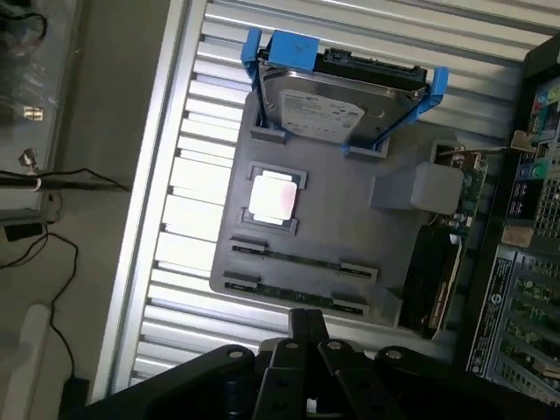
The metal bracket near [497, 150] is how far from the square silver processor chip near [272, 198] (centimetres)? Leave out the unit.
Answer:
18.8
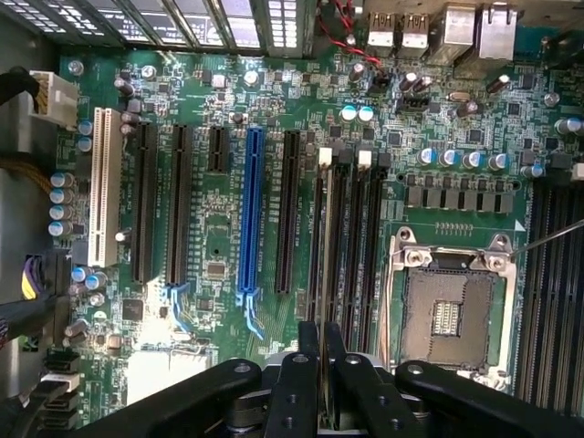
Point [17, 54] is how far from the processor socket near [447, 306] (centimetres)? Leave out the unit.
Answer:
26.9
